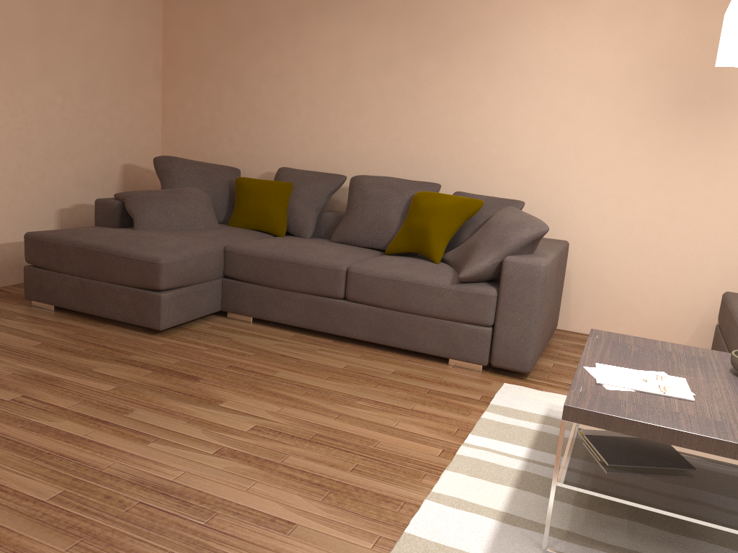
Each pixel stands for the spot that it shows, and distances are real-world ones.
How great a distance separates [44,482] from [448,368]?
2.40 m

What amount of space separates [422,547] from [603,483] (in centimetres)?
67

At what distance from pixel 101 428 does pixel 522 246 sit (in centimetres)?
253

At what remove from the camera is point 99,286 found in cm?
434

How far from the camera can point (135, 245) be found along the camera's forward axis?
4310 mm

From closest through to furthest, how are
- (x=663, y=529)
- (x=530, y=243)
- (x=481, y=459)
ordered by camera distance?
1. (x=663, y=529)
2. (x=481, y=459)
3. (x=530, y=243)

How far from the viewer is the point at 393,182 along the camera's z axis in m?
5.07

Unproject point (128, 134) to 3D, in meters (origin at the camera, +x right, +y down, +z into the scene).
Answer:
(-2.30, -1.36, 6.12)

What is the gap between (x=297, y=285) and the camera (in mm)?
4456

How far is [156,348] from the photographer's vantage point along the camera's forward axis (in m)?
4.00

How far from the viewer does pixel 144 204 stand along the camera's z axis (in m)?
4.88

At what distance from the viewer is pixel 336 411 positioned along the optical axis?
10.8ft

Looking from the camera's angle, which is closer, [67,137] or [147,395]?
[147,395]

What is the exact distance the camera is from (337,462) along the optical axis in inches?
109

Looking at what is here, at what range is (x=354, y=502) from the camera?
2.47 meters

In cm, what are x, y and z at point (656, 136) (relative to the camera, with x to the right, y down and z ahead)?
(213, -104, 473)

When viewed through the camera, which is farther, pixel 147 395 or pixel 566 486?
pixel 147 395

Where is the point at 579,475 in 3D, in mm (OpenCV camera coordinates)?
(749, 708, 2271)

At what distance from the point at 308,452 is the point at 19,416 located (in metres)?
1.36

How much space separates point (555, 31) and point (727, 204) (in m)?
1.81

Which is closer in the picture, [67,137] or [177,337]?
[177,337]

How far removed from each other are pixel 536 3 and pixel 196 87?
10.8 ft

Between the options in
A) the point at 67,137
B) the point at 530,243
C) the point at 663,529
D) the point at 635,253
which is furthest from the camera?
the point at 67,137
